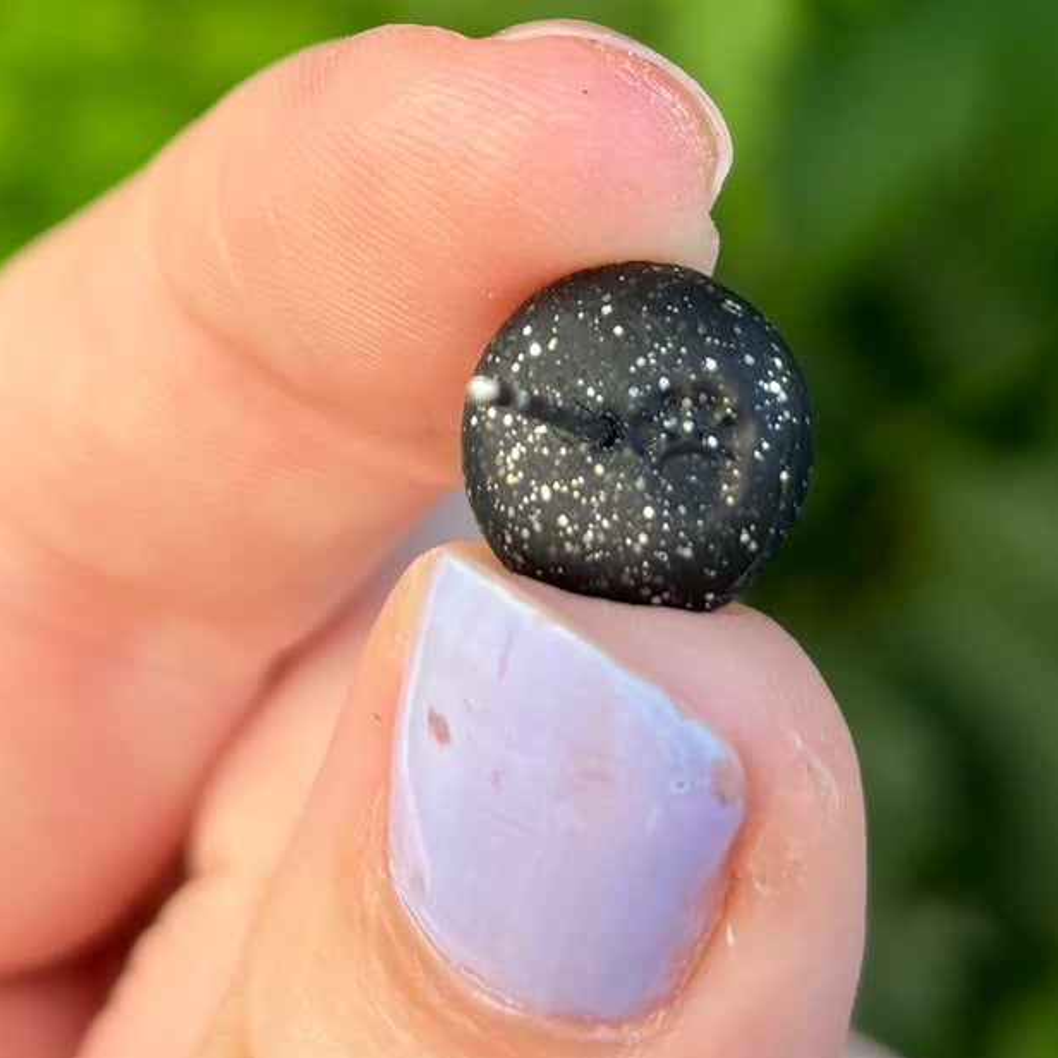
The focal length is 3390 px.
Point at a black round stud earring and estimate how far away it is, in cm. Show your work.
Pixel: (638, 437)
Edges: (481, 361), (799, 514)
Span in the image = √((799 - 481)² + (514 - 361)²) = 353 px
Physical span ≈ 1.0 cm
Depth = focal length × physical span / span in the image = 3390 × 1.0 / 353 = 9.6 cm
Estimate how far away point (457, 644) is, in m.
0.09
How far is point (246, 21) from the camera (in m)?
0.16
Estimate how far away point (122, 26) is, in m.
0.16
